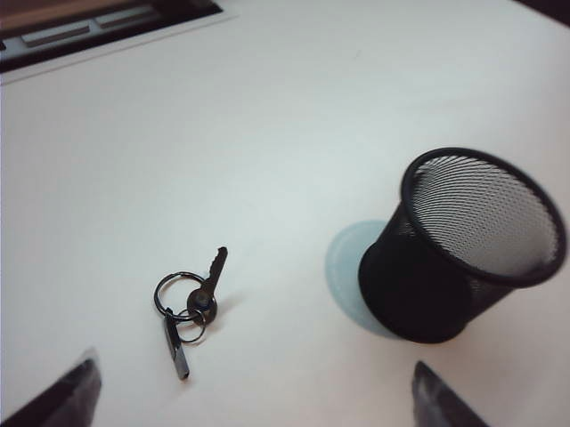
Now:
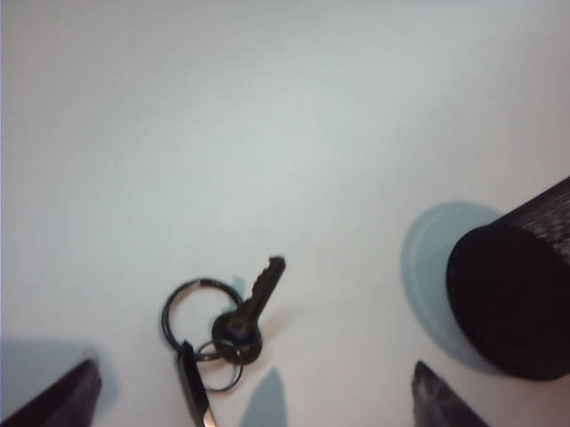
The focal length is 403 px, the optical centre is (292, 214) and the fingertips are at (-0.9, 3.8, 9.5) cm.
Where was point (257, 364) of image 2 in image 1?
[217, 326]
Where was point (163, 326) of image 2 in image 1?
[154, 299]
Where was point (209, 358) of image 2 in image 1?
[183, 318]
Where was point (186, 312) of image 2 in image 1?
[171, 294]
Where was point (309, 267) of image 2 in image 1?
[257, 264]
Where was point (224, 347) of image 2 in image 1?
[194, 312]
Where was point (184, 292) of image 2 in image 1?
[170, 281]
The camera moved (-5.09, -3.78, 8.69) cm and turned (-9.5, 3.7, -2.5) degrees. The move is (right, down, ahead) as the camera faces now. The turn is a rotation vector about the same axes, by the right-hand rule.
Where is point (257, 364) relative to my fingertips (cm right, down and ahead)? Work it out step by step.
Match in image 1: (217, 326)
Lens distortion: small
With the camera's turn undone = (217, 326) rotated by (9.5, -3.7, 2.5) degrees = (189, 254)
Parallax in y = 254 − 364 = -110 px
Pixels from centre = 254 − 214 = 40 px
Depth = (focal length × move down − pixels from centre × move ahead) ÷ parallax = (403 × (-3.78) − 40 × 8.69) ÷ (-110) = (-1523.34 − 347.6) ÷ (-110) = -1870.94 ÷ (-110) = 17.0 cm
Right of the camera = (x − centre x) × depth ÷ focal length = (257 − 292) × 17.0 ÷ 403 = -1.5 cm
Down from the camera = (y − centre y) × depth ÷ focal length = (364 − 214) × 17.0 ÷ 403 = 6.3 cm
From the fingertips = (right, down, depth) − fingertips = (-1.5, 6.3, 17.0) − (-0.9, 3.8, 9.5) = (-0.6, 2.5, 7.5) cm
Between the fingers? no
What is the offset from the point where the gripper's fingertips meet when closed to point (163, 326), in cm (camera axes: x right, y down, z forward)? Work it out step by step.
Match in image 1: (154, 299)
Lens distortion: small
With the camera's turn undone = (154, 299) rotated by (9.5, -3.7, 2.5) degrees = (125, 226)
Parallax in y = 226 − 326 = -100 px
Pixels from centre = 226 − 214 = 12 px
Depth = (focal length × move down − pixels from centre × move ahead) ÷ parallax = (403 × (-3.78) − 12 × 8.69) ÷ (-100) = (-1523.34 − 104.28) ÷ (-100) = -1627.62 ÷ (-100) = 16.3 cm
Right of the camera = (x − centre x) × depth ÷ focal length = (163 − 292) × 16.3 ÷ 403 = -5.2 cm
Down from the camera = (y − centre y) × depth ÷ focal length = (326 − 214) × 16.3 ÷ 403 = 4.5 cm
From the fingertips = (right, down, depth) − fingertips = (-5.2, 4.5, 16.3) − (-0.9, 3.8, 9.5) = (-4.3, 0.7, 6.8) cm
Between the fingers? no
